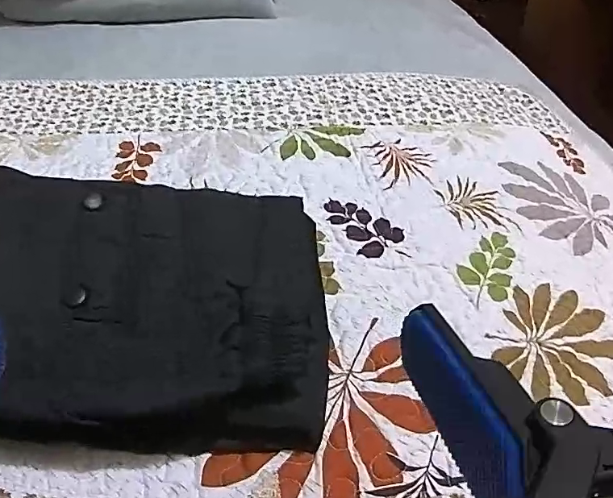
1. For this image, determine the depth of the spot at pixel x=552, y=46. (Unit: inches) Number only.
74.4
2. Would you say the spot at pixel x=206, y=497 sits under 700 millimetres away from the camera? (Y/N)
Y
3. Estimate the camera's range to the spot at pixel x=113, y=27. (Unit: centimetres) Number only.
87.2
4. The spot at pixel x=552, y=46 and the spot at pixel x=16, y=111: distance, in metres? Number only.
2.118
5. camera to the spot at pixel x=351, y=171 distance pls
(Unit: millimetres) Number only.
565
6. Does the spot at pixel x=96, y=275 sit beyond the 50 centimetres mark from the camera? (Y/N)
N
